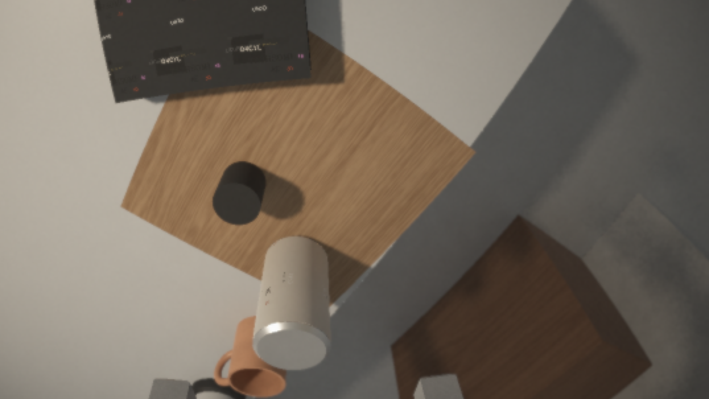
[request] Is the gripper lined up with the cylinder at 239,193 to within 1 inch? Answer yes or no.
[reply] No
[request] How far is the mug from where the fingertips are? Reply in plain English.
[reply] The gap from the gripper tips to the mug is around 12.2 inches.
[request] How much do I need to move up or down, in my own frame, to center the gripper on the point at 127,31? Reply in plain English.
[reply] According to the wrist camera, the point at 127,31 sits relative to the claw's center line at 3.8 inches up.
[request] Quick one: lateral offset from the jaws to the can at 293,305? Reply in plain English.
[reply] The left/right gap between the gripper fingers and the can at 293,305 measures 0.4 inches left.
